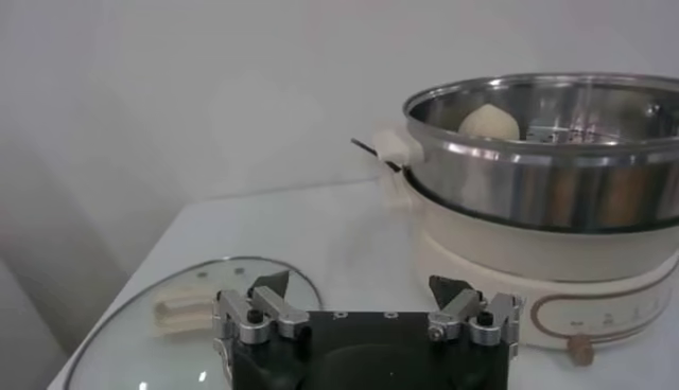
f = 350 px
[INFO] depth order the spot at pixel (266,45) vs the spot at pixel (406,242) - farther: the spot at pixel (266,45)
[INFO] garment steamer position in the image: not found
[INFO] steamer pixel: (553,180)
